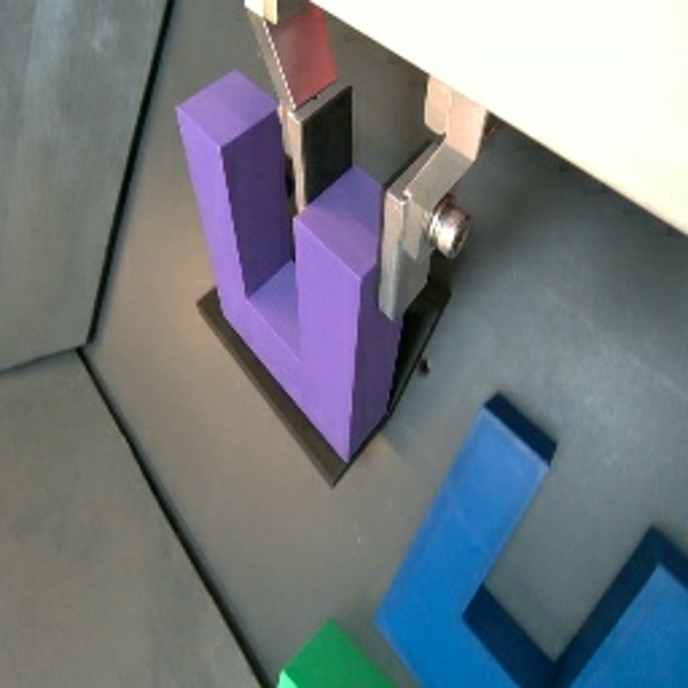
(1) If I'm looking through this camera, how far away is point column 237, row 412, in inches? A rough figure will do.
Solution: 11
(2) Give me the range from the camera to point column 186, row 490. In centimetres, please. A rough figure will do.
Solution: 32
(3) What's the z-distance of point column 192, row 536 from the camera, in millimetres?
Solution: 324
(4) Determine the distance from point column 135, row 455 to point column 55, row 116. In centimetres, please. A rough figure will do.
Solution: 21
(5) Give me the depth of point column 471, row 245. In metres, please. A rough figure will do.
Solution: 0.20
